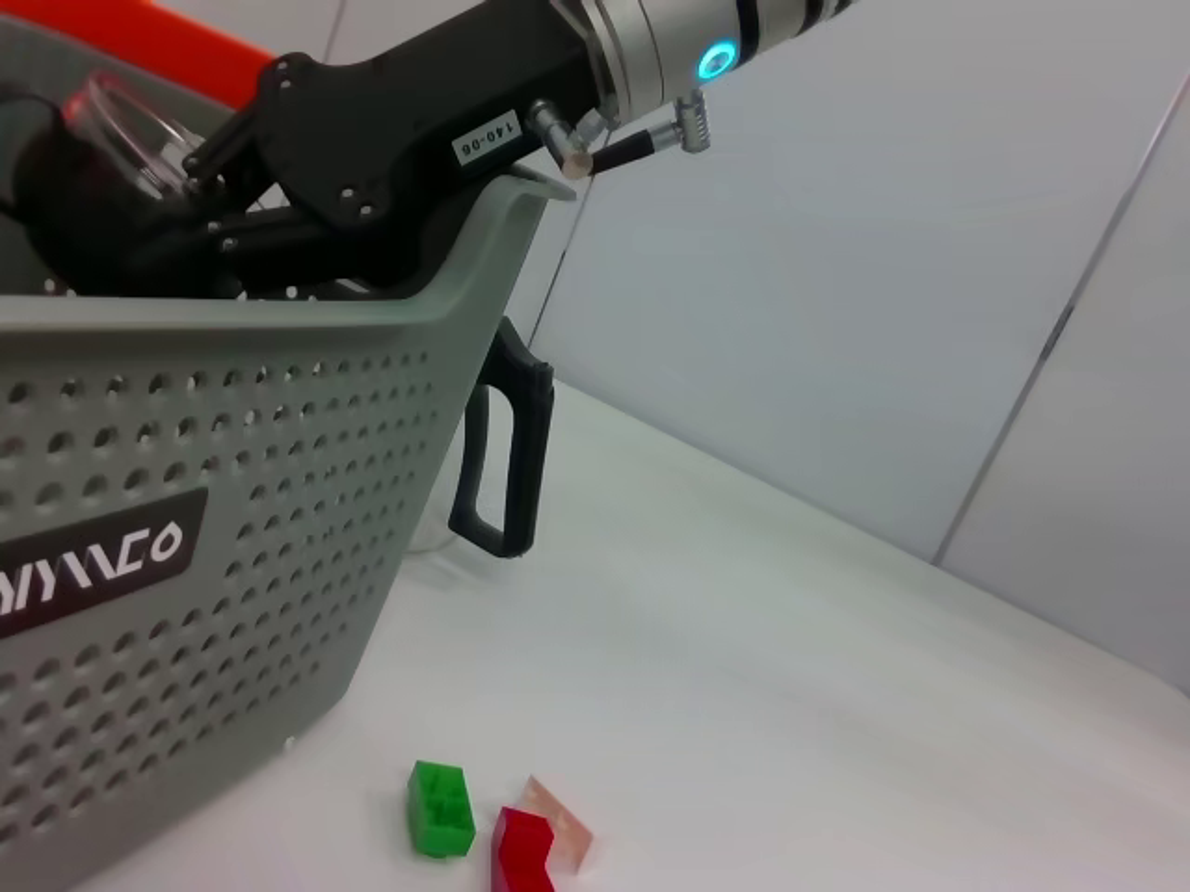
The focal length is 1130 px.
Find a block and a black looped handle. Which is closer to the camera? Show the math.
Block: at (439, 807), depth: about 35.2 cm
Black looped handle: at (514, 370), depth: about 49.7 cm
Comparison: 35.2 < 49.7
Closer to the camera: block
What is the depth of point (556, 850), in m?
0.364
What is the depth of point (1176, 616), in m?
0.831
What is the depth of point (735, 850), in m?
0.412
